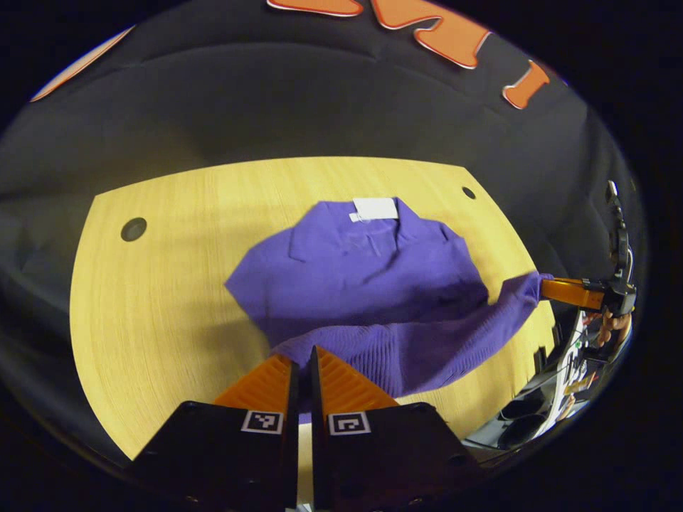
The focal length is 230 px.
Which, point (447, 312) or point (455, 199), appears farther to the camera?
point (455, 199)

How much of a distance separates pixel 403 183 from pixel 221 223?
1.413 ft

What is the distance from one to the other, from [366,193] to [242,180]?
10.18 inches

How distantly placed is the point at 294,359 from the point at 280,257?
22.8 centimetres

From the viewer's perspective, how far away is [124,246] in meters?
0.265

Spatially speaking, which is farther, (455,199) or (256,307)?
(455,199)

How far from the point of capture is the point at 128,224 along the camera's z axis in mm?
283

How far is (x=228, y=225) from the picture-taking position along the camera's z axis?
345 mm

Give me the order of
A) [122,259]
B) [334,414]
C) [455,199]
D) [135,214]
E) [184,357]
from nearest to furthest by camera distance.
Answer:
1. [334,414]
2. [184,357]
3. [122,259]
4. [135,214]
5. [455,199]

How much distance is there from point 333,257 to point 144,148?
0.414 metres

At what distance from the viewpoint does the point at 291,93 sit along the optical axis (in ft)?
0.907

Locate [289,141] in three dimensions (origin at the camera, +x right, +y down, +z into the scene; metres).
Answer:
(-0.096, -0.265, 0.400)

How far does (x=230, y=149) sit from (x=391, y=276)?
15.79 inches

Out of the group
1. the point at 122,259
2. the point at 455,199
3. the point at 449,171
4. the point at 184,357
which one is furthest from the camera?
the point at 449,171

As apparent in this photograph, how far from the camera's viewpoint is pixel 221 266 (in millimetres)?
306

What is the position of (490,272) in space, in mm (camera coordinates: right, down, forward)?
(364, 42, 464)

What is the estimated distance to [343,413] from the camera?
0.223 feet

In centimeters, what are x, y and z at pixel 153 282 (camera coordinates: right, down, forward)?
(-28.6, 4.6, 25.9)

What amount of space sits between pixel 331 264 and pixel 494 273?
0.413 m

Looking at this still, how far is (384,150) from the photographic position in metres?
0.520

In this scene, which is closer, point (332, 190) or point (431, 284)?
point (431, 284)

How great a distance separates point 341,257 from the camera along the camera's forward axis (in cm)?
36.1

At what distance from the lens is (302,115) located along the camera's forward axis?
1.108ft
